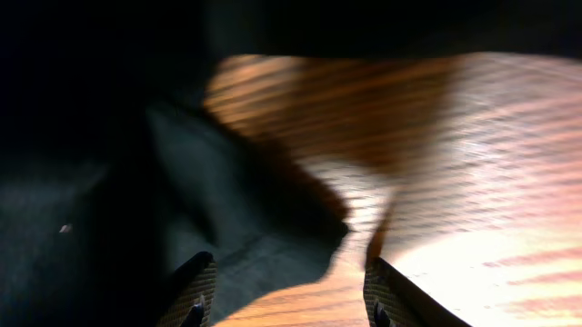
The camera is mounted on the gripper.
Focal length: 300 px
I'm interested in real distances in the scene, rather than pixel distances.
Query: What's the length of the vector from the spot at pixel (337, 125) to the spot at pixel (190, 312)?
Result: 61 mm
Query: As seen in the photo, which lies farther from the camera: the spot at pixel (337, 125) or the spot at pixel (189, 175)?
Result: the spot at pixel (189, 175)
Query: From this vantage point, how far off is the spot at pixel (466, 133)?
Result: 66 mm
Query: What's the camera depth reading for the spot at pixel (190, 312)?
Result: 76 mm
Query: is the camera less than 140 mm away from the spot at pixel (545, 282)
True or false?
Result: true
